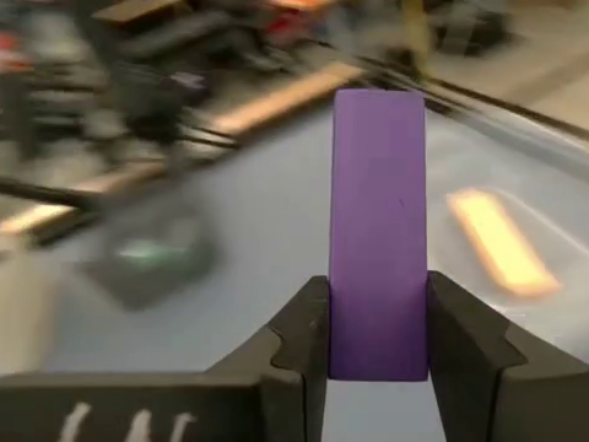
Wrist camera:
Query: Give the range difference of the surface at (552, 190) relative to the surface at (416, 130).
Result: 24.1 centimetres
Query: Is the surface at (558, 53) in front of the surface at (15, 392), as seen from the camera? Write 1 for yes and 0 for no.
Result: 0
Query: Under 100 centimetres from the camera, the surface at (530, 89)? Write 1 for yes and 0 for no.
Result: 0
Query: Of the two, the surface at (63, 254) and the surface at (287, 248), which one is farther back?
Result: the surface at (63, 254)
Query: Can you measure the surface at (416, 130) to the surface at (530, 89)?
Result: 249.1 centimetres
Query: What is the direct line distance between the surface at (15, 392) and the surface at (552, 190)?
Result: 40.3 centimetres
